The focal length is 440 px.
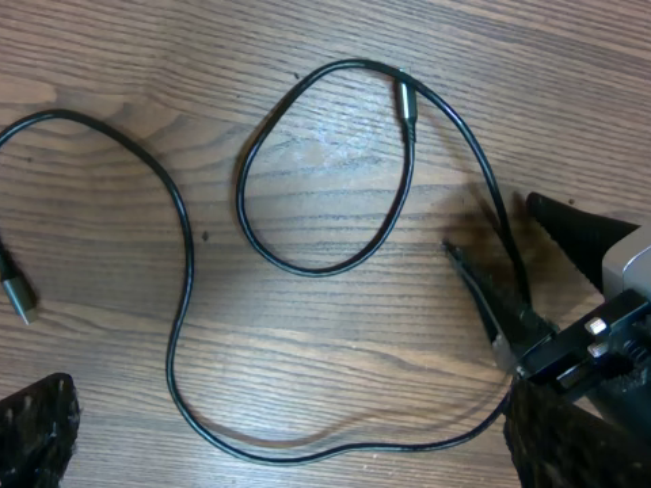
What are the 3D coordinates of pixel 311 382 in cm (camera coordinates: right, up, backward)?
(-1.0, -9.3, -29.4)

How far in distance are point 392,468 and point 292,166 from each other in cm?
22.8

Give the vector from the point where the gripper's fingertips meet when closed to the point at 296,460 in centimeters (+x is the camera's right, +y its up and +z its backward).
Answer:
(-1.4, -11.7, -21.0)

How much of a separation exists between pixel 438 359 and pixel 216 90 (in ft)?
0.743

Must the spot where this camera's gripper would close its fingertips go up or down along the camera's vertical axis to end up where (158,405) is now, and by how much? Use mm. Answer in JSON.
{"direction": "down", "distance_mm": 71}

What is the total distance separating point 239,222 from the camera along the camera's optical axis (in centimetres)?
26.3

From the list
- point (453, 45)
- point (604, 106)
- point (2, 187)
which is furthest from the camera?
point (604, 106)

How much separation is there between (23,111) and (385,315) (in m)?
0.244

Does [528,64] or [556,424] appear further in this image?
[528,64]

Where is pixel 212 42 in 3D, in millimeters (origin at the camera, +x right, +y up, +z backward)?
(-63, 111, -239)

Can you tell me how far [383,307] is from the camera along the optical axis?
29.2 cm

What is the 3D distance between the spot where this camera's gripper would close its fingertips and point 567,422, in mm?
51

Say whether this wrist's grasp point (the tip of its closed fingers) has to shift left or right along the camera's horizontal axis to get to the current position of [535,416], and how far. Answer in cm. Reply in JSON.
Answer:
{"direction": "right", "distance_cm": 4.7}

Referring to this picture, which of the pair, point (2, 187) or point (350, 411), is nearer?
point (2, 187)

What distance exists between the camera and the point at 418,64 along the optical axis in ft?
0.862

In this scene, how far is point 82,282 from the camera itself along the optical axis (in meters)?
0.253

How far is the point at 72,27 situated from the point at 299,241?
0.170 m

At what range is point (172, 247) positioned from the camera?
25.9cm

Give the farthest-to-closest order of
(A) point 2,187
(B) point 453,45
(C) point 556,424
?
1. (B) point 453,45
2. (A) point 2,187
3. (C) point 556,424

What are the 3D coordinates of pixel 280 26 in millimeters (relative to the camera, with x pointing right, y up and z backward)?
(-26, 121, -244)

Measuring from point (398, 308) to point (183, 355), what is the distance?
5.58 inches

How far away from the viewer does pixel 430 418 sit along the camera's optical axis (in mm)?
317

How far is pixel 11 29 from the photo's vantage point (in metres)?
0.219

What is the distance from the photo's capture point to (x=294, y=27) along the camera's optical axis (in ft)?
0.806

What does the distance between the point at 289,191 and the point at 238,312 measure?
82 mm

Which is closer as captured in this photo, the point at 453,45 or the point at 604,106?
the point at 453,45

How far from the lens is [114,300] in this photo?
25.9cm
